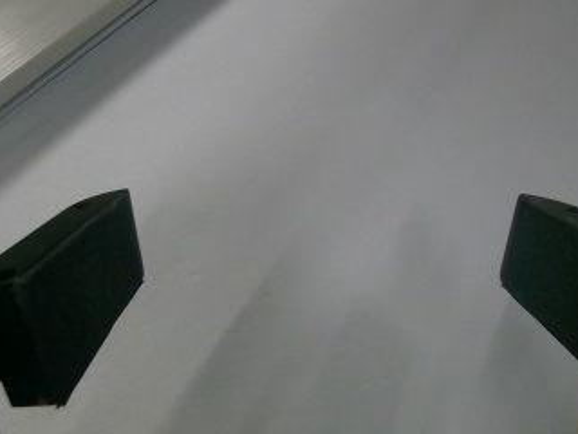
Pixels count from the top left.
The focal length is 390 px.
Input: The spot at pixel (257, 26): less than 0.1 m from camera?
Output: no
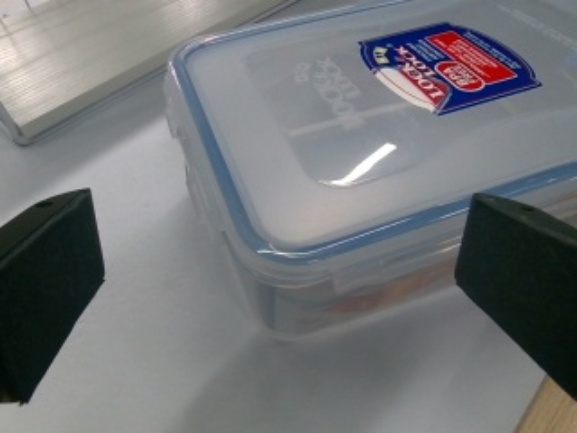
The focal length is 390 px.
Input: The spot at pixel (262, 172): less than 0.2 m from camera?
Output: yes
